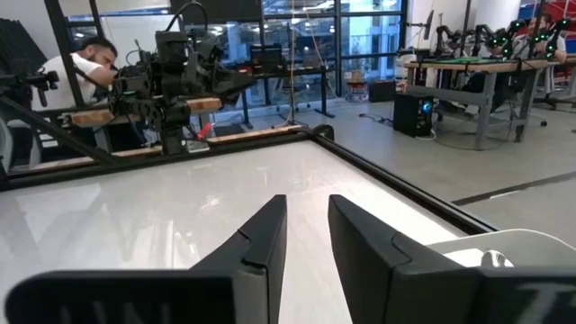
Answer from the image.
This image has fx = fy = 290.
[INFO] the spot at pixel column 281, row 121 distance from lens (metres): 4.480
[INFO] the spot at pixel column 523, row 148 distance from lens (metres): 2.976
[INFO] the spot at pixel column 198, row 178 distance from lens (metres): 0.620
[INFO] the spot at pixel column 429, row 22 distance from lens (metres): 3.922
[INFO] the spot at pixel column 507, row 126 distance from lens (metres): 3.174
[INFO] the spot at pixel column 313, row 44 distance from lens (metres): 4.424
